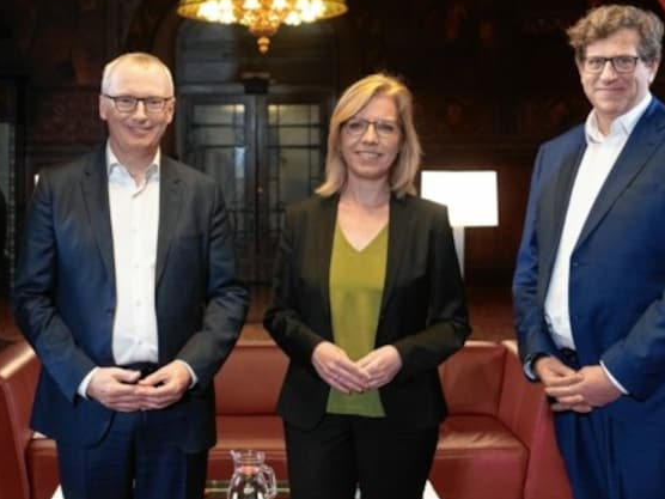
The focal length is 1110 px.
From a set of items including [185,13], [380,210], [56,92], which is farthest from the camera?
[56,92]

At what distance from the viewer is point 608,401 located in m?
2.66

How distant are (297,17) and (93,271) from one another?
279 inches

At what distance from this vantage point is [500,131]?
14.4 meters

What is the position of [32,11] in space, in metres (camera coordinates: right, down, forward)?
(-3.80, -3.02, 13.87)

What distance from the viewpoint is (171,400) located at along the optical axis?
278 cm

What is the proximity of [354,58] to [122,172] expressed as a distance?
1168 cm

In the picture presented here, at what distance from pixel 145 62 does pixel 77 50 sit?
11.6 meters

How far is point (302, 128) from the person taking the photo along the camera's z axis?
48.6 feet

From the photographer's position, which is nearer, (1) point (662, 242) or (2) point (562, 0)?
(1) point (662, 242)

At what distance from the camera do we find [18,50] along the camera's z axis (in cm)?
1387

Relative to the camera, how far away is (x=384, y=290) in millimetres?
3009

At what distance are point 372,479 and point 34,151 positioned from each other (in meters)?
11.6

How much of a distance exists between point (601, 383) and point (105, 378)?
120 cm

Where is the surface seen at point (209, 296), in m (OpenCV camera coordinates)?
(-0.33, 0.13, 2.99)

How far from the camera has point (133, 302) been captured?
9.25 ft

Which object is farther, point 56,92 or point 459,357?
point 56,92

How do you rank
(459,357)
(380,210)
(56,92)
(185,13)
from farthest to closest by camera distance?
(56,92), (185,13), (459,357), (380,210)

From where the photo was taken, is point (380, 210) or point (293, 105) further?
point (293, 105)

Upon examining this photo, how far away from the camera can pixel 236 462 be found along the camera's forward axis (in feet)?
10.4

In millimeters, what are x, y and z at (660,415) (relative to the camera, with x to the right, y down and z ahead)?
(772, 392, 2641)

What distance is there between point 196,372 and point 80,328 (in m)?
0.33

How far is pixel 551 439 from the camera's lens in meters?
4.39
